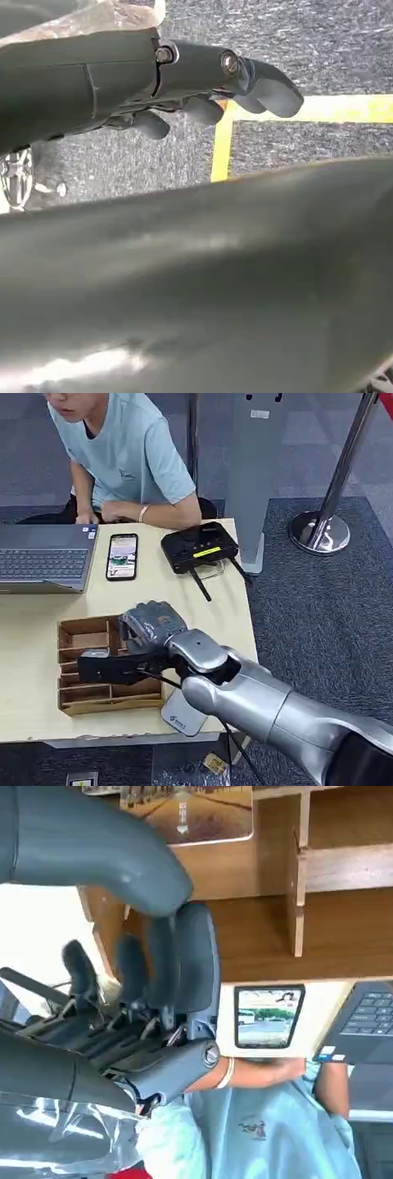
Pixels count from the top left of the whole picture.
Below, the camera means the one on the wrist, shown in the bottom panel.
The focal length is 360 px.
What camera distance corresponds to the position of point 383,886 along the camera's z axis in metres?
0.21

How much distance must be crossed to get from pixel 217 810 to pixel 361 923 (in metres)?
0.11

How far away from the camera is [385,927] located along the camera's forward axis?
0.19m

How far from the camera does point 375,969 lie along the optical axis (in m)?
0.18

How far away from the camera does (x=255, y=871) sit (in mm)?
217

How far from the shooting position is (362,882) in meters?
0.21

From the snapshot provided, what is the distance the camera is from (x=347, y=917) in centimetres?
20.3

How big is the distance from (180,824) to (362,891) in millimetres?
127

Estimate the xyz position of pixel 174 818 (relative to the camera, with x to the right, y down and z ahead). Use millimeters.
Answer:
(-9, -67, 144)

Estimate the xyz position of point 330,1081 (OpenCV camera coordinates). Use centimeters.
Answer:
(28.9, 21.4, 77.2)

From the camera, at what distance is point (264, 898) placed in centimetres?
22.7

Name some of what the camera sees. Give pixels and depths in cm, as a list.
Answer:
- wooden organiser (372, 924): 19.6 cm
- picture card (188, 810): 14.3 cm

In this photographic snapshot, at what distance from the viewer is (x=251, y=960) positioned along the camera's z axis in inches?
7.64

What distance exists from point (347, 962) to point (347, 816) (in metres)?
0.07

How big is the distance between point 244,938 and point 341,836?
0.07 meters
